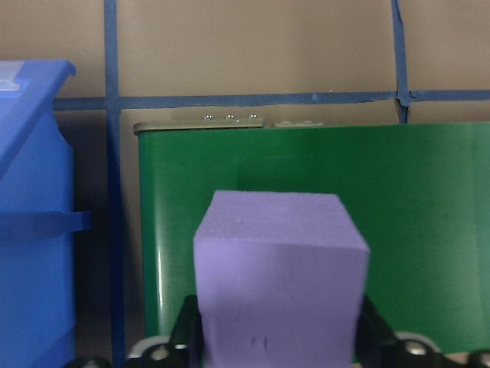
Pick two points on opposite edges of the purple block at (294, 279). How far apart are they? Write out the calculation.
Physical size ~ 5.9 cm
Opposite edges: (196, 279), (364, 279)
Size in the image = 364 - 196 = 168 px
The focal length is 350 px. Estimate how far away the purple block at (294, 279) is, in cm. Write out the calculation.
Depth = focal length * physical size / size in the image = 350 * 5.9 / 168 = 12.3 cm
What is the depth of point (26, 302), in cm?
18.8
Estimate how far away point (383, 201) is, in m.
0.23
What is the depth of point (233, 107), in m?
0.29
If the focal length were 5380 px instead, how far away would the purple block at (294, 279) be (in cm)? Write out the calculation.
Depth = focal length * physical size / size in the image = 5380 * 5.9 / 168 = 188.9 cm
